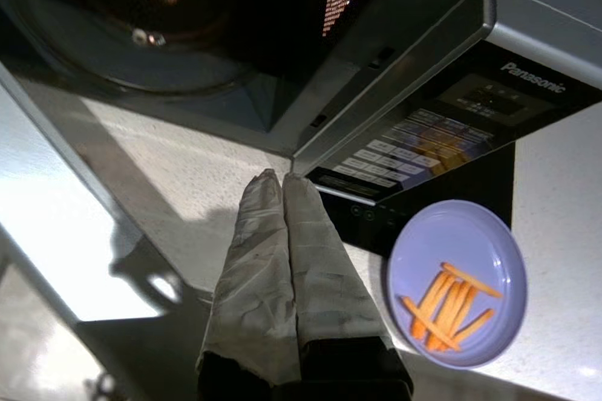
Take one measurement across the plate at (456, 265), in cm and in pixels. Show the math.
Actual size ≈ 19.8 cm
Edge pixels: (456, 200), (456, 368)
Size in pixels = 368 - 200 = 168 px
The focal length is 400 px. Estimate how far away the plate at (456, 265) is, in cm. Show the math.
Depth = focal length × actual size / size in pixels = 400 × 19.8 / 168 = 47.1 cm
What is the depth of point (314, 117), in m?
0.352
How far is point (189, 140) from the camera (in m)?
0.440
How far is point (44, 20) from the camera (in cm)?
36.3
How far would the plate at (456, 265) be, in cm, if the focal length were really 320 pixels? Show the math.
Depth = focal length × actual size / size in pixels = 320 × 19.8 / 168 = 37.7 cm
